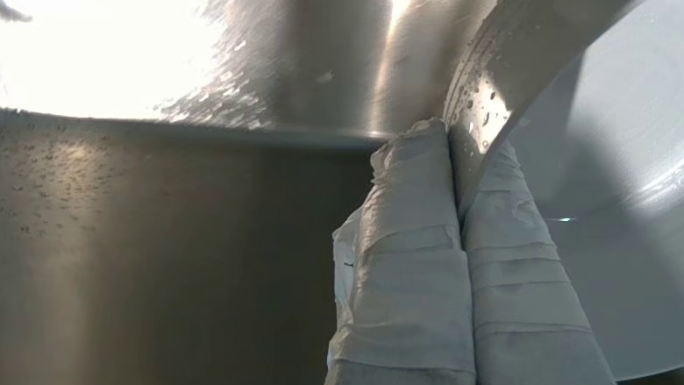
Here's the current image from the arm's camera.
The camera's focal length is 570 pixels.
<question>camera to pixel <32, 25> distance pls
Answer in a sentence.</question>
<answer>It's about 11.1 in away.</answer>
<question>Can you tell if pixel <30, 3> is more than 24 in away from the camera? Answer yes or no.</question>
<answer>No</answer>
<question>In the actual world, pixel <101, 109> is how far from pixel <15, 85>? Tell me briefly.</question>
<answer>Just about 1.6 in.</answer>
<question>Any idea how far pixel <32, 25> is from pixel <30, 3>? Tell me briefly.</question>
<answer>Looks like 0.4 in.</answer>
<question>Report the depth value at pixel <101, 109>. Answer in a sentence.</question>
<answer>The depth is 12.5 in.</answer>
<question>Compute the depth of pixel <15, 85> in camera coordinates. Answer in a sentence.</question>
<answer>Its depth is about 11.7 in.</answer>
